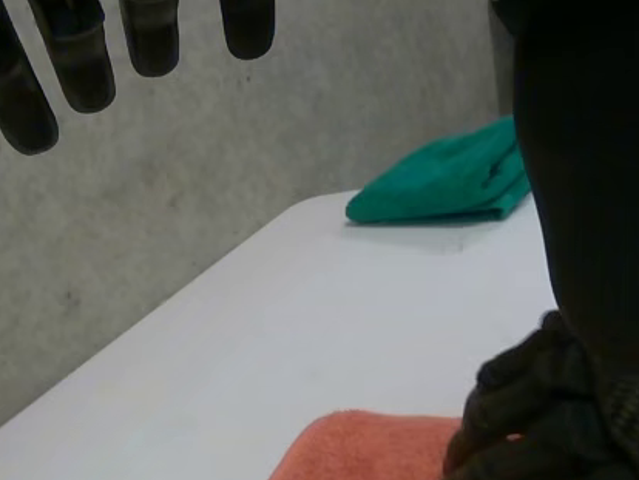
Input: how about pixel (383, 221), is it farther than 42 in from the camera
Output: no
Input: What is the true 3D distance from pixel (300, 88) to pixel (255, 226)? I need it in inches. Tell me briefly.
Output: The vector from pixel (300, 88) to pixel (255, 226) has a length of 10.4 in.
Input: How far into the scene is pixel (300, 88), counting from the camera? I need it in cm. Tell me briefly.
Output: Pixel (300, 88) sits 104.6 cm from the camera.
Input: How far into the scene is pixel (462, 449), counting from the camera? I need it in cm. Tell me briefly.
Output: Looking through the camera, pixel (462, 449) is about 26.9 cm away.
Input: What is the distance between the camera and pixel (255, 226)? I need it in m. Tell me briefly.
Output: Looking through the camera, pixel (255, 226) is about 0.940 m away.
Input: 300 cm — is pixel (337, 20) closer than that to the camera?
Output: yes
